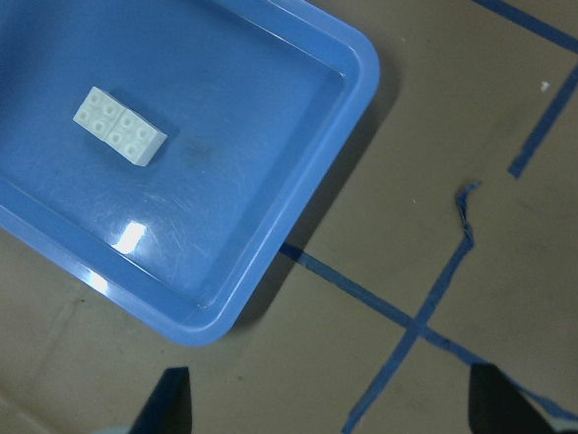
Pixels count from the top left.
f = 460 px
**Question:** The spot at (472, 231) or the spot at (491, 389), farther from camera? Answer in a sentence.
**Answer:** Of the spot at (472, 231) and the spot at (491, 389), the one sitting further away is the spot at (472, 231).

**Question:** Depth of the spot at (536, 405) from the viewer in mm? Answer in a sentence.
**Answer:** Looking through the camera, the spot at (536, 405) is about 332 mm away.

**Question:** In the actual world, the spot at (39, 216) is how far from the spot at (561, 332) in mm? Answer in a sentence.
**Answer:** Measured in 3D, the distance from the spot at (39, 216) to the spot at (561, 332) is 406 mm.

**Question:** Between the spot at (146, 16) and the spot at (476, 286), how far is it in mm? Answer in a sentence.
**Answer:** Going straight from the spot at (476, 286) to the spot at (146, 16) covers 333 mm.

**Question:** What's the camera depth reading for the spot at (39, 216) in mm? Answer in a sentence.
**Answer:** The range from the camera to the spot at (39, 216) is 365 mm.

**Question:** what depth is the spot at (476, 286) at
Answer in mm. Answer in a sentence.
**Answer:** The distance between the lens and the spot at (476, 286) is 337 mm.

